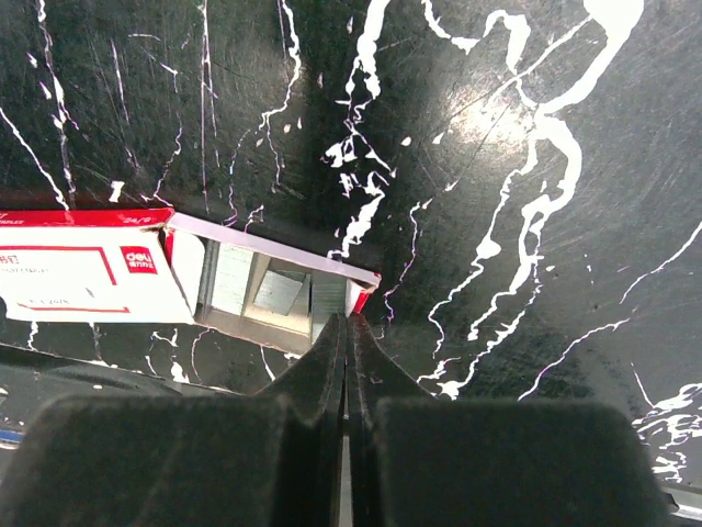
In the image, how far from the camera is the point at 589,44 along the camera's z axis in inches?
3.81

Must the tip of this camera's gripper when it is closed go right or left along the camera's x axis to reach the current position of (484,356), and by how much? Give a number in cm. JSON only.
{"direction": "right", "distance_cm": 5.2}

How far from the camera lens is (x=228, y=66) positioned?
10.5 centimetres

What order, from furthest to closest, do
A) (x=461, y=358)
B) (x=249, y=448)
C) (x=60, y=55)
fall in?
1. (x=461, y=358)
2. (x=60, y=55)
3. (x=249, y=448)

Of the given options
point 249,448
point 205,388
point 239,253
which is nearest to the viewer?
point 249,448

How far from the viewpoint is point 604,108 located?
10.5cm

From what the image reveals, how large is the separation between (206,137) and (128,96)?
2.2 centimetres

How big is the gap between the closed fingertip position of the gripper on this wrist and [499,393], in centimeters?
7.5

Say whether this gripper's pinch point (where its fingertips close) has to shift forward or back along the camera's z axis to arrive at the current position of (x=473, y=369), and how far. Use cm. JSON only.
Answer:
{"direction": "forward", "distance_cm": 1.9}

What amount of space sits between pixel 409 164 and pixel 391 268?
0.04 metres

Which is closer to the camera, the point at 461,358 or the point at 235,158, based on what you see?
the point at 235,158

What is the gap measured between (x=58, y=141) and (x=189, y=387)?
113 mm

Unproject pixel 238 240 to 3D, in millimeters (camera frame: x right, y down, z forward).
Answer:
(-35, -8, 135)

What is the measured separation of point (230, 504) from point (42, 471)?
1.4cm

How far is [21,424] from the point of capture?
22.0 cm

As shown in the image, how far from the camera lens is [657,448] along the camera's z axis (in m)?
0.19

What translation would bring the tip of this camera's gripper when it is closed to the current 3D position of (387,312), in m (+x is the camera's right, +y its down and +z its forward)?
(0.014, -0.004, 0.003)

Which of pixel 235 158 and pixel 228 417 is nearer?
pixel 228 417

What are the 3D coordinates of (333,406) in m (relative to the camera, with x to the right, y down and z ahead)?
(-0.003, 0.024, 0.073)

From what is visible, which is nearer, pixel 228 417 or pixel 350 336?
pixel 228 417

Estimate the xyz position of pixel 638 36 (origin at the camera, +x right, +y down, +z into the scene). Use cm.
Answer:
(6.4, -5.2, 9.5)

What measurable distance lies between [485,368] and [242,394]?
0.10 meters

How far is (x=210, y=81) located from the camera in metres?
0.11

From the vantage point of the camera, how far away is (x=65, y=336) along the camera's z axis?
0.17 meters

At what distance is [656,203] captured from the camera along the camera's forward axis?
0.12 m

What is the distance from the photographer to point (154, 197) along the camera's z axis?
0.426 ft

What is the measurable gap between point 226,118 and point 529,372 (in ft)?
0.46
